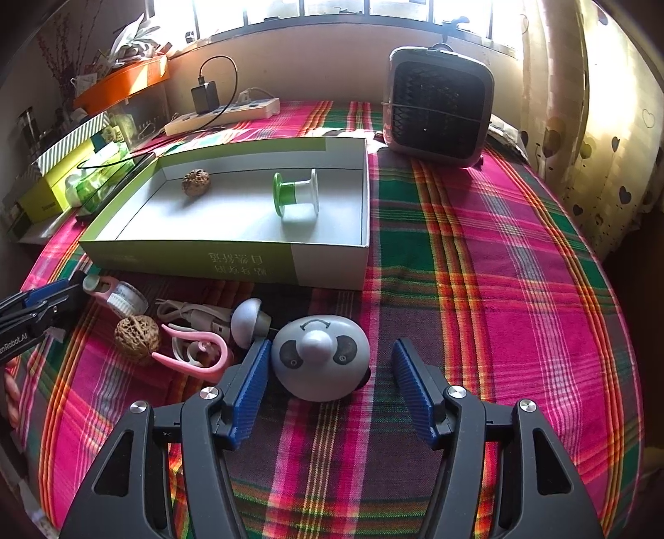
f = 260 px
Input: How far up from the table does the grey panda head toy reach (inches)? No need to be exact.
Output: 1 inch
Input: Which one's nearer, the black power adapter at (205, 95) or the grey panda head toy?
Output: the grey panda head toy
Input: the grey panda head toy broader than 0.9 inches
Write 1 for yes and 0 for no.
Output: 1
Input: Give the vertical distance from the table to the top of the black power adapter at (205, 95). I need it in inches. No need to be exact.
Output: 3 inches
